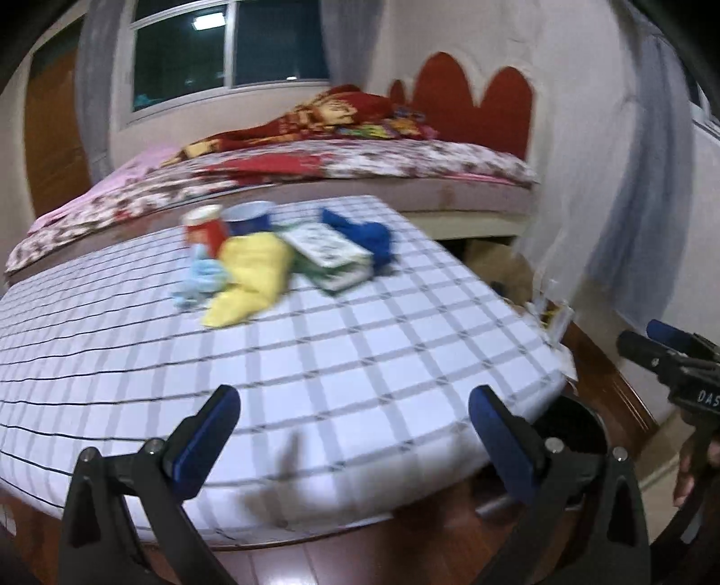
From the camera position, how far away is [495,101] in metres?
0.787

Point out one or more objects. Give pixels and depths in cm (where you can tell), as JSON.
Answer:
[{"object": "green-and-white carton", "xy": [333, 257], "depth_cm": 27.0}, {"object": "pale blue scrap", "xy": [203, 279], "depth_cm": 26.6}, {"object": "yellow wrapper", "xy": [252, 275], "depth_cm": 25.8}, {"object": "blue cup", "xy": [250, 216]}, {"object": "red cup", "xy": [206, 228], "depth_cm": 28.9}, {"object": "checked tablecloth", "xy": [342, 360], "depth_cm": 21.3}]

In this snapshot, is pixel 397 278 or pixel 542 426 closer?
pixel 397 278

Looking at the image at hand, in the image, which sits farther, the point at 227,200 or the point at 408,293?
the point at 227,200

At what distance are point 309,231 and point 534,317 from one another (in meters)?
0.916

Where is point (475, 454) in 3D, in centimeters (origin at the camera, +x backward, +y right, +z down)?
(-16.4, 9.0, 10.7)

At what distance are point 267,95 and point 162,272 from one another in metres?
1.842

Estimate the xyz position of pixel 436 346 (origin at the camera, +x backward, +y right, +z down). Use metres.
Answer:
(-0.222, 0.071, 0.033)

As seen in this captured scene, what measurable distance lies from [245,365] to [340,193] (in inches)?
20.47

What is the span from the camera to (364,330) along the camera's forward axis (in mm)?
240

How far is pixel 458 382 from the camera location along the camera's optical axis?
0.627 feet

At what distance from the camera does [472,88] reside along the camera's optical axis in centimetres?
87.0

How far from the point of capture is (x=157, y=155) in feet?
3.555

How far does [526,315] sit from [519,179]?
1.609 feet

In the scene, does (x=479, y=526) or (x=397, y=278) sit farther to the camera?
(x=479, y=526)

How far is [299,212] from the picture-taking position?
1.611 feet

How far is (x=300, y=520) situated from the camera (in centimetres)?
13.2

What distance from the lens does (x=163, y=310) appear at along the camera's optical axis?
26.5 centimetres
